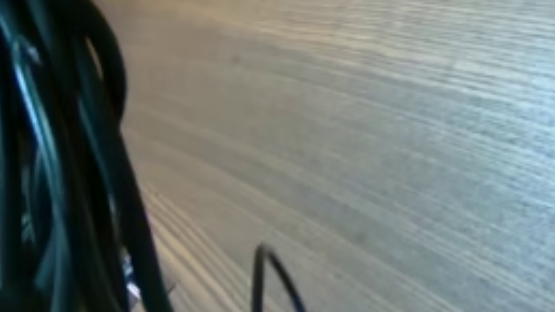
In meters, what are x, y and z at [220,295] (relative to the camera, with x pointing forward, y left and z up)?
(0.391, 0.028, -0.073)

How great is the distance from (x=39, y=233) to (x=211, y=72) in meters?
0.381

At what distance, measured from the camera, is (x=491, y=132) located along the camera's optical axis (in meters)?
0.273

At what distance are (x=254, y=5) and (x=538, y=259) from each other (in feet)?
0.982

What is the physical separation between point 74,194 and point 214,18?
0.428 meters

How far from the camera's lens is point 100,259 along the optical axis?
0.372ft

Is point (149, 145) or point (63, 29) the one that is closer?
point (63, 29)

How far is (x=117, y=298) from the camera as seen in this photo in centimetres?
11.6

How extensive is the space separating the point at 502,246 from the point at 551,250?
0.070 ft

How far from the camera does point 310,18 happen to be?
413mm

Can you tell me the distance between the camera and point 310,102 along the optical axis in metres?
0.384

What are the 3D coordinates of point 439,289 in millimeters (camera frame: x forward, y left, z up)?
(270, -63, -51)

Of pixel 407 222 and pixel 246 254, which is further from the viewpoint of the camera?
pixel 246 254

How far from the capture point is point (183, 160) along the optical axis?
0.480 meters

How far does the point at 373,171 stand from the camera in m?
0.324

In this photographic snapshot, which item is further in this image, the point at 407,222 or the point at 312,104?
the point at 312,104

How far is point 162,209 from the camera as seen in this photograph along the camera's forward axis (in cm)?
48.0

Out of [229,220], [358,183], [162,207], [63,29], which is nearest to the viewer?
[63,29]

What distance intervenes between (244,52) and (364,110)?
14.7cm

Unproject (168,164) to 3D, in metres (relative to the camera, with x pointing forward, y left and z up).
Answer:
(0.495, 0.071, -0.004)

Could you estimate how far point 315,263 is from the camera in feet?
1.102

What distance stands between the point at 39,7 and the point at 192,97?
39.9 centimetres

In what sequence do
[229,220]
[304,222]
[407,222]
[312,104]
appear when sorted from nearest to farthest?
[407,222]
[304,222]
[312,104]
[229,220]
